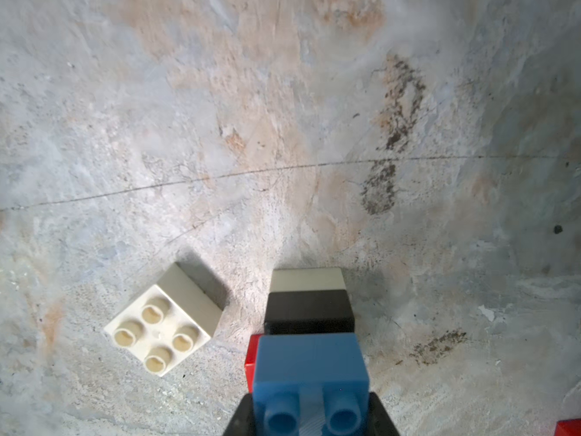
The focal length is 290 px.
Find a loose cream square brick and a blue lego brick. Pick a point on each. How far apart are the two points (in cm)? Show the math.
Loose cream square brick: pixel (162, 328), depth ~ 12.1 cm
Blue lego brick: pixel (311, 391), depth ~ 8.1 cm
Gap in the image plane ~ 6.1 cm
Depth gap = 12.1 - 8.1 = 4.0 cm
Straight-line distance = sqrt(gap in the image plane**2 + depth gap**2) = sqrt(6.1**2 + 4.0**2) = 7.3 cm
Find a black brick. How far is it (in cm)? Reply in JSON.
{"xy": [309, 311], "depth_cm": 10.9}
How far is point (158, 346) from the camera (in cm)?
12.3
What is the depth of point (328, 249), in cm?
13.4
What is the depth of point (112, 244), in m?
0.128
